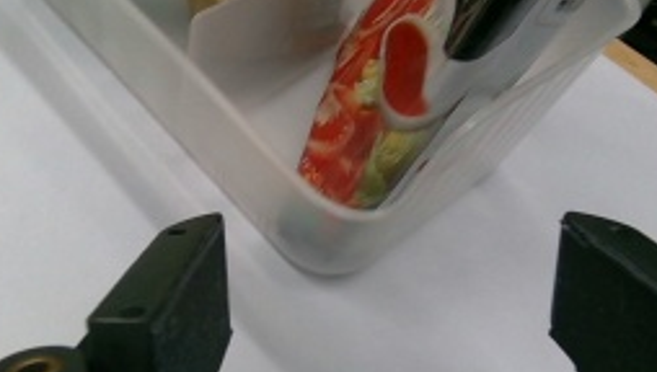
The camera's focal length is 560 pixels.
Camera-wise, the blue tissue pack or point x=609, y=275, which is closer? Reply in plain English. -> This photo doesn't show any blue tissue pack.
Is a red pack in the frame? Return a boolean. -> true
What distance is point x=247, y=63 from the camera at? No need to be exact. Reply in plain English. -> The camera sees point x=247, y=63 at a depth of 22 cm.
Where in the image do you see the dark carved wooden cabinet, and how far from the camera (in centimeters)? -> I can't spot any dark carved wooden cabinet.
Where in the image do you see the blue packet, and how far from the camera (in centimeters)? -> This image doesn't seem to have a blue packet in it.
